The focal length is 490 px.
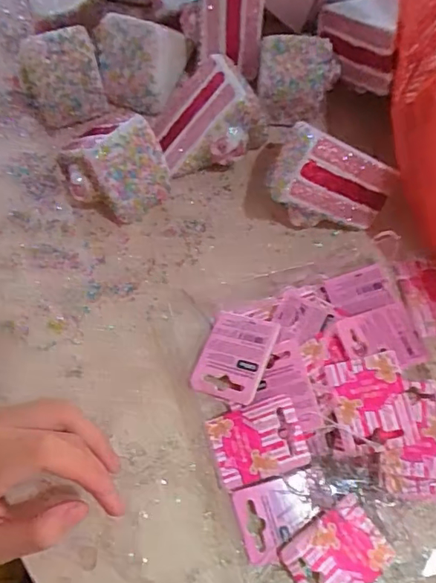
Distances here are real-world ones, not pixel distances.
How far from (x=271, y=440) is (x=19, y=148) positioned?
1.016ft

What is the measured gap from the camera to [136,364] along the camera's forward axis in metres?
0.335

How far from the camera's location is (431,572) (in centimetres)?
28.6

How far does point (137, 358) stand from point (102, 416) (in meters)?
0.045

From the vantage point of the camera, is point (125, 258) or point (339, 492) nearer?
point (339, 492)

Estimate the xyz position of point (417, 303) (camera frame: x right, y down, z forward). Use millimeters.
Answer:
(144, 9, 351)

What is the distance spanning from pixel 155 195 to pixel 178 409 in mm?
162

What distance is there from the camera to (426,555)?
0.288 metres

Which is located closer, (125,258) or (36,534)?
(36,534)

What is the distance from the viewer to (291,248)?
1.225ft

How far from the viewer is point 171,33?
40.8cm

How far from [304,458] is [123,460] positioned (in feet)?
0.376

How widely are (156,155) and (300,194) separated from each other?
0.108 metres

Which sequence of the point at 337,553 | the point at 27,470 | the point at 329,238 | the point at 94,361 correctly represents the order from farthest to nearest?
the point at 329,238, the point at 94,361, the point at 337,553, the point at 27,470

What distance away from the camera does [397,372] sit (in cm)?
30.0

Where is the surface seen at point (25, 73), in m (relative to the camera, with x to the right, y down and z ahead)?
(-0.147, -0.167, 0.378)

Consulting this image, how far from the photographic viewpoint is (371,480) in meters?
0.295

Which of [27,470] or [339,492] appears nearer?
[27,470]

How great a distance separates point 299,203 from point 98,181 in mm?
144

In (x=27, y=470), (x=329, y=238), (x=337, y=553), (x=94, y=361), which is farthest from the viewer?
(x=329, y=238)

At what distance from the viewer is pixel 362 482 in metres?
0.294

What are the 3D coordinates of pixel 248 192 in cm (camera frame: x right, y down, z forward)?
(2.4, -7.8, 39.2)

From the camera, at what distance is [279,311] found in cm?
33.6
